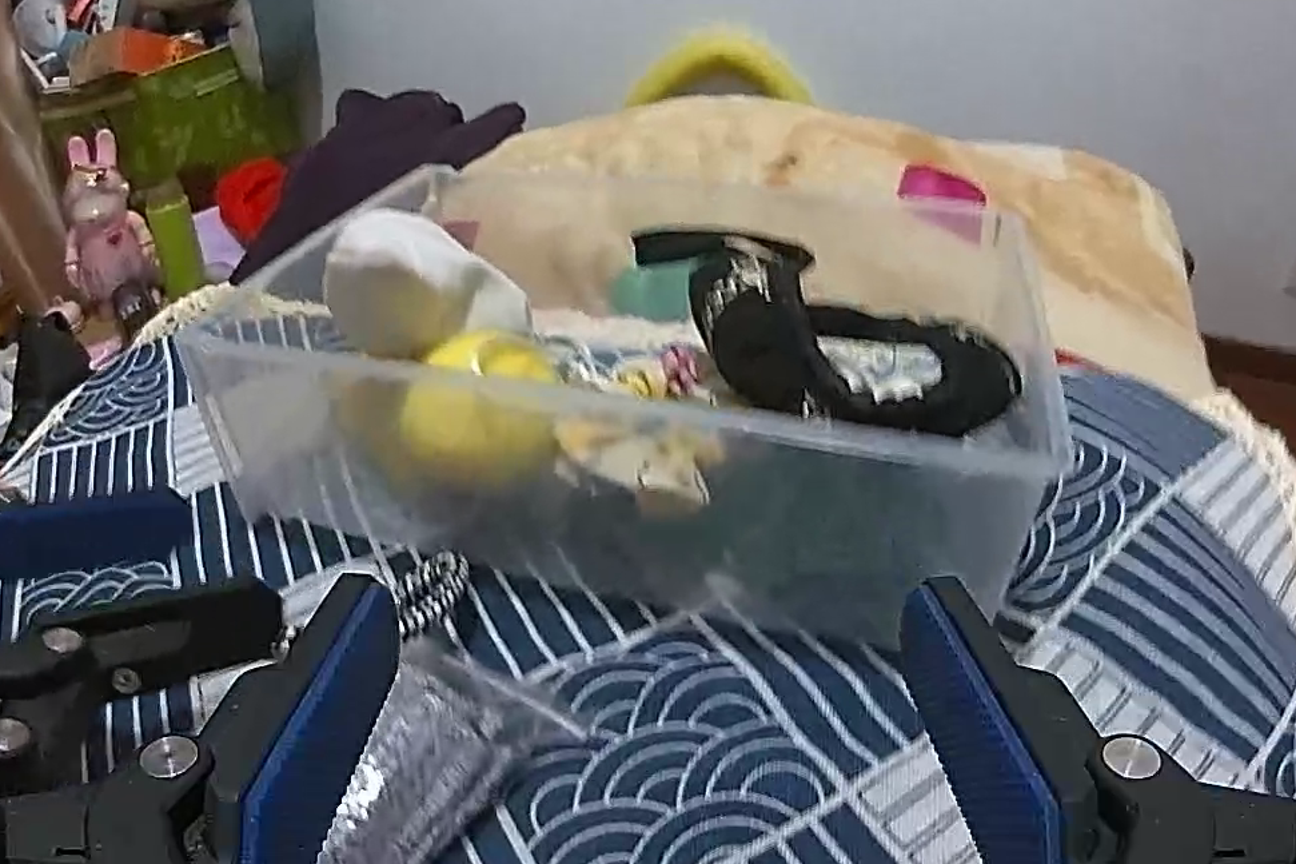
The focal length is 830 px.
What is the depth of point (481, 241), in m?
0.36
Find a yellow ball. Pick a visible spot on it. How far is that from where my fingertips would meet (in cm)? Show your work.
Where the fingertips would meet: pixel (650, 613), depth ≈ 12.9 cm
Yellow ball: pixel (455, 430), depth ≈ 21.3 cm
Ahead = object depth − fingertip depth = 21.3 − 12.9 = 8.4 cm
Right of the fingertips ≈ -5.0 cm
Down from the fingertips ≈ -2.5 cm
Total distance = √(ahead² + right² + down²) = √(8.4² + (-5.0)² + (-2.5)²) = 10.1 cm
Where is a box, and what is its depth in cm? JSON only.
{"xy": [826, 521], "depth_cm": 19.1}
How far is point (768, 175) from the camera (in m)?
0.71
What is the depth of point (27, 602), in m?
0.24
